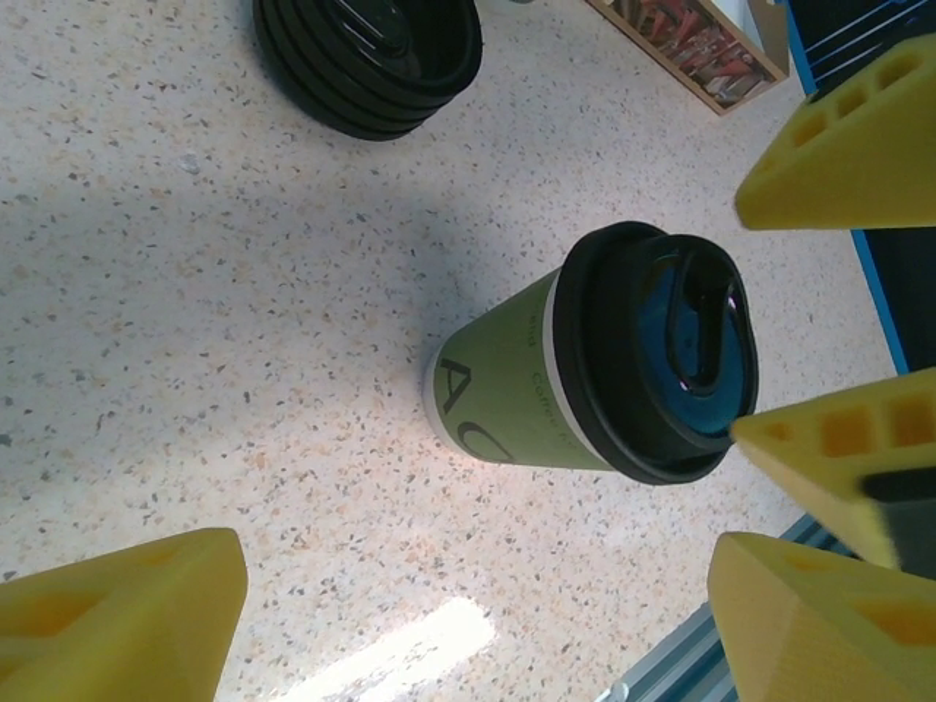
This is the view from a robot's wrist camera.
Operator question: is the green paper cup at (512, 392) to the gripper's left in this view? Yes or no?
No

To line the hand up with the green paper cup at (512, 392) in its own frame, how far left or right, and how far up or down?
Right: 12 mm, then down: 28 mm

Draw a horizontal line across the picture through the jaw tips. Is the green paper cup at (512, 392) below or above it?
Above

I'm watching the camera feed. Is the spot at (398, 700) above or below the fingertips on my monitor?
Below

